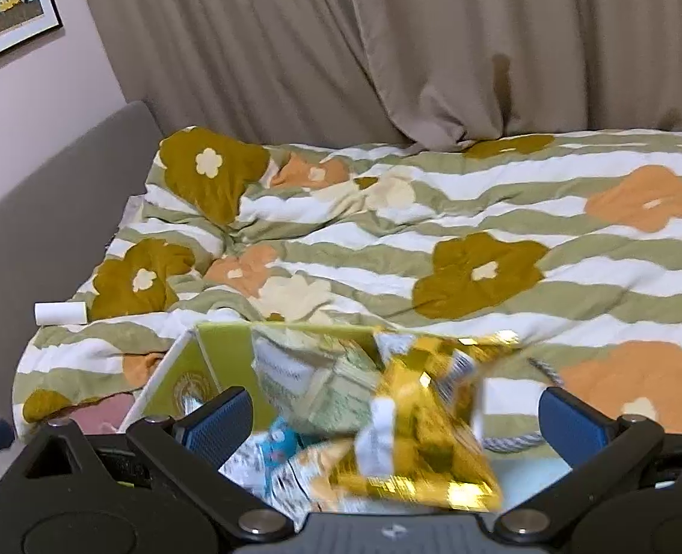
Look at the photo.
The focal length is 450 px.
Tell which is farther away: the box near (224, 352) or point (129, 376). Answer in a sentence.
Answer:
Point (129, 376) is the more distant one.
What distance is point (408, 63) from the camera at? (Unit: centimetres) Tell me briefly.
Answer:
111.5 centimetres from the camera.
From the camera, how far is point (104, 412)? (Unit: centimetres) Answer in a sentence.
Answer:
That's 74.1 centimetres.
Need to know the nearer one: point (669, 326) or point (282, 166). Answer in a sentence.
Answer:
It's point (669, 326).
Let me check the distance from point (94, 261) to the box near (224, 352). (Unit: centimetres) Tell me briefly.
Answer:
roughly 102.6 centimetres
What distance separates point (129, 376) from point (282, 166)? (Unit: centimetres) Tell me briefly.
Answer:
About 67.3 centimetres.
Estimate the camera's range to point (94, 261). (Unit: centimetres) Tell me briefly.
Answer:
Roughly 118.3 centimetres from the viewpoint.
